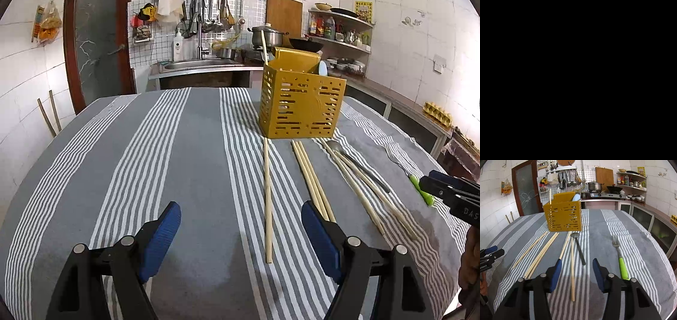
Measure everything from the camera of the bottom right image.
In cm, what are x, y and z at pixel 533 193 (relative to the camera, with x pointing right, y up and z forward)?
(-93.8, 96.2, 125.4)

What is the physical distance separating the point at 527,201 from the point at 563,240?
169.7cm

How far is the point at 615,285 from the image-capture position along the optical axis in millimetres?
59

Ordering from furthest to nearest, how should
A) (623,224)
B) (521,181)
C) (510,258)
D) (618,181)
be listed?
(618,181) → (521,181) → (623,224) → (510,258)

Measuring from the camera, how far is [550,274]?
0.077 m

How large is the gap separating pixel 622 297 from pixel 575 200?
0.362 m

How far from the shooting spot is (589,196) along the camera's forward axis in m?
1.107

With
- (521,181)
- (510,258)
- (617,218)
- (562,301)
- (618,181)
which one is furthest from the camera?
(618,181)

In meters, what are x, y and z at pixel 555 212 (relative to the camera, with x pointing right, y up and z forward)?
(-0.092, 0.108, 0.296)

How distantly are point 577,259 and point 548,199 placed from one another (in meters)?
1.589

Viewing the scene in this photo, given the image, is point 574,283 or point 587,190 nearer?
point 574,283

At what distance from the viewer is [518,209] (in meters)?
1.357

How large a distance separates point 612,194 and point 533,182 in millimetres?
1529

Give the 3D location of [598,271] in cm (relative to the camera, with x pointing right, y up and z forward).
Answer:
(2.4, -3.9, 9.0)

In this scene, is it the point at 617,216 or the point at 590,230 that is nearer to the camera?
the point at 590,230

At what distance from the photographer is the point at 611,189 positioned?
112.3 centimetres

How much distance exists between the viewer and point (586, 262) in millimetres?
202

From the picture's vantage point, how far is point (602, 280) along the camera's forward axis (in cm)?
7.1

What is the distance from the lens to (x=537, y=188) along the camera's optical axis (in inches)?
47.66

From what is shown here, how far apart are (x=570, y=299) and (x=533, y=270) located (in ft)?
0.422

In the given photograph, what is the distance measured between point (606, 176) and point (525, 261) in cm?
190.6

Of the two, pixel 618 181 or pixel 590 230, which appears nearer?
pixel 590 230

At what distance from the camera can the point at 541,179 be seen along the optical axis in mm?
1100
